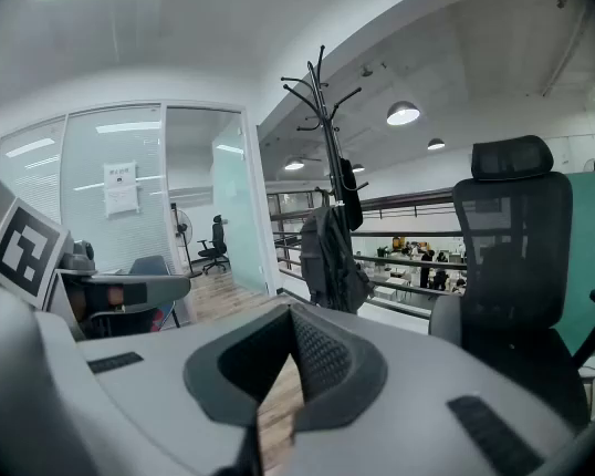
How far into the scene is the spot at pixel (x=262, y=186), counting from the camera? 183cm
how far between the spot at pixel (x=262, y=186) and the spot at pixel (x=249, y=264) 102cm
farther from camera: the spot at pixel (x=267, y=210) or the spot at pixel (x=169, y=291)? the spot at pixel (x=267, y=210)
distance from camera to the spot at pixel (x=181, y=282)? 14cm
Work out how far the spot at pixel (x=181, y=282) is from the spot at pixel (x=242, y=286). 254cm
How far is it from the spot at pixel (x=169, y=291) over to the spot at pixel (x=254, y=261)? 198cm
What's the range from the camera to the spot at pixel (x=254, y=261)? 205cm
